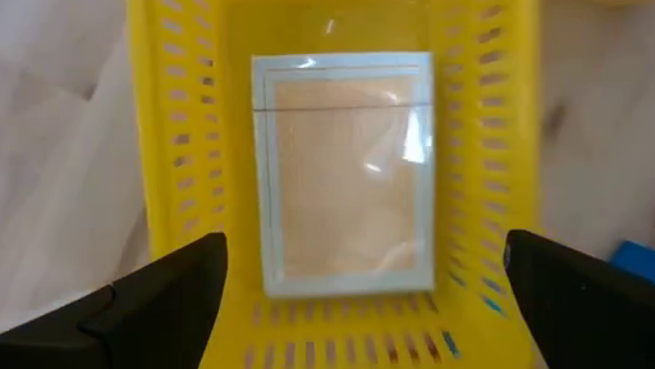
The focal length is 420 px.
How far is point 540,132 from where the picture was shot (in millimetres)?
177

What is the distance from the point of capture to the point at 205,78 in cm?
14.7

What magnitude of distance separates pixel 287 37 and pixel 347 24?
2.5 centimetres

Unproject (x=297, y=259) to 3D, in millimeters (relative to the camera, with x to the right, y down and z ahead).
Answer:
(-11, 28, 156)

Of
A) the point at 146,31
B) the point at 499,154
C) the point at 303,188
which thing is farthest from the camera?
the point at 303,188

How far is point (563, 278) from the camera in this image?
0.083 metres

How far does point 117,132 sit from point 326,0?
3.97 inches

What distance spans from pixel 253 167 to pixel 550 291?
4.55 inches

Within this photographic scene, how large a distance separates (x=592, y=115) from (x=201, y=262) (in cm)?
17.4

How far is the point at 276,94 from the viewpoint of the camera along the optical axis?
148mm

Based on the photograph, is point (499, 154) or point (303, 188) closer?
point (499, 154)

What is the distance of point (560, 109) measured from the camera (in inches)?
6.95

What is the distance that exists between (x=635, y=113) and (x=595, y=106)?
1.8 cm

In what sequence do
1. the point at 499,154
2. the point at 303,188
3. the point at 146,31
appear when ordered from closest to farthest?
1. the point at 146,31
2. the point at 499,154
3. the point at 303,188

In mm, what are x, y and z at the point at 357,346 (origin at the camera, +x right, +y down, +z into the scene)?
(10, 55, 142)

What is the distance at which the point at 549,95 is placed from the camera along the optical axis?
175 mm

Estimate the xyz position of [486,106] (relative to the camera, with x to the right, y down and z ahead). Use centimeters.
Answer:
(5.3, -2.6, 13.6)

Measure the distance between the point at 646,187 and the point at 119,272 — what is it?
234 mm

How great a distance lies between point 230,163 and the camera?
0.549 ft

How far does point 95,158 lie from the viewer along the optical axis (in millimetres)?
171

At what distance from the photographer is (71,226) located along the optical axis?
0.174 meters

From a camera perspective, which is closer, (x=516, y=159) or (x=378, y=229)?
(x=516, y=159)
